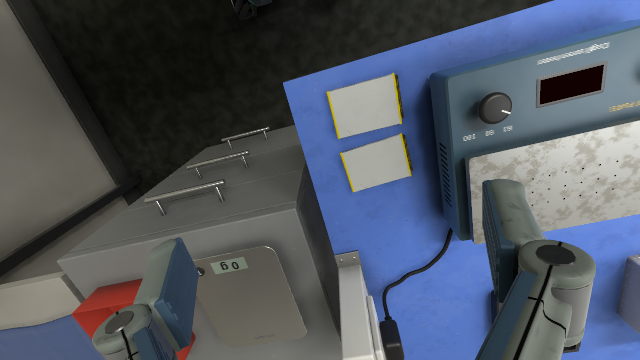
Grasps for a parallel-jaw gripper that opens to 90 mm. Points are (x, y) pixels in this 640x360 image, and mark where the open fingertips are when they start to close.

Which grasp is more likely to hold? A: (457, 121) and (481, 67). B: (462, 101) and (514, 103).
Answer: B

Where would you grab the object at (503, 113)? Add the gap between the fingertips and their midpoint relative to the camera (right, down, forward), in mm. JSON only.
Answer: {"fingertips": [[474, 131], [501, 79]], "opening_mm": 52, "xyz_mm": [165, -73, 283]}

